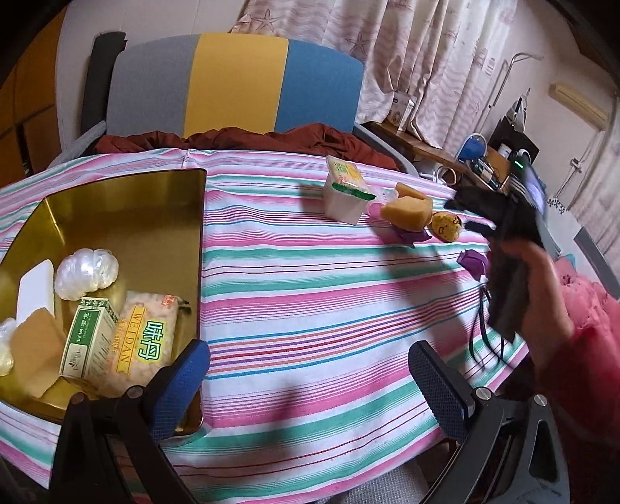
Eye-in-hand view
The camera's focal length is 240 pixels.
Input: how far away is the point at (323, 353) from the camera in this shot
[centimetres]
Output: Estimated at 19.5 centimetres.
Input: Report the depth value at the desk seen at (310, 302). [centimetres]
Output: Around 22.9 centimetres.
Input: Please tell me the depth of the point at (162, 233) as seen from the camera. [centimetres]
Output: I'd estimate 24.1 centimetres.
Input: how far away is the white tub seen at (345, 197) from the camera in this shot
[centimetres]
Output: It's roughly 31.3 centimetres from the lens.
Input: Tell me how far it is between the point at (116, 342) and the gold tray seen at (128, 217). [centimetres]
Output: That's roughly 19.7 centimetres.
